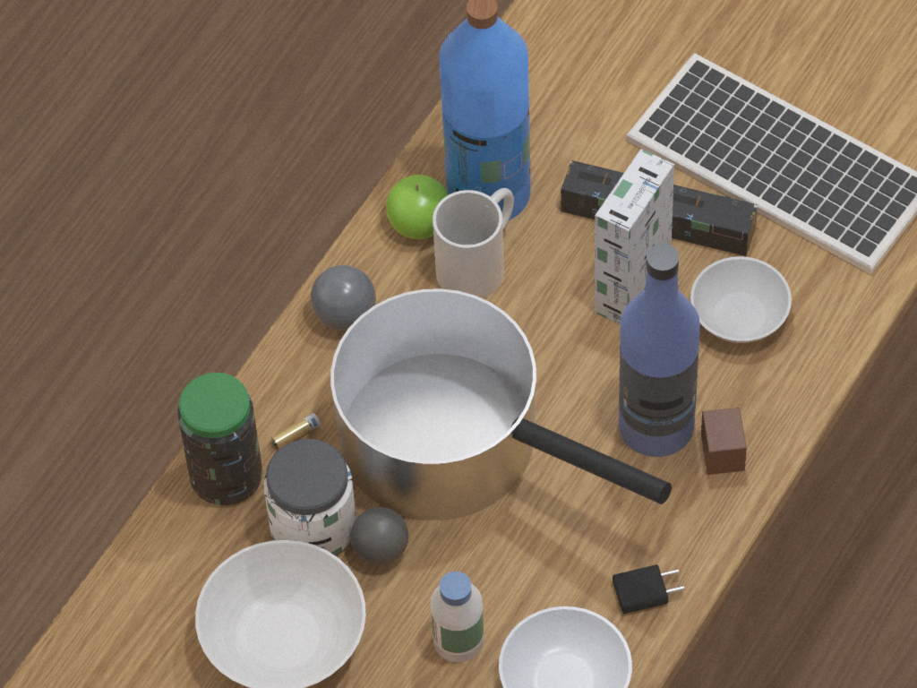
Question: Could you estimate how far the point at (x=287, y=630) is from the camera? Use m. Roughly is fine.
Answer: 3.4 m.

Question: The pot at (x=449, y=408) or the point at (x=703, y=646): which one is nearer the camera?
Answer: The pot at (x=449, y=408).

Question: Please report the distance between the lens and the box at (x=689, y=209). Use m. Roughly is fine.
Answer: 3.6 m.

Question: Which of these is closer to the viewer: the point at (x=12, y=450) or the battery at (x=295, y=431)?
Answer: The battery at (x=295, y=431).

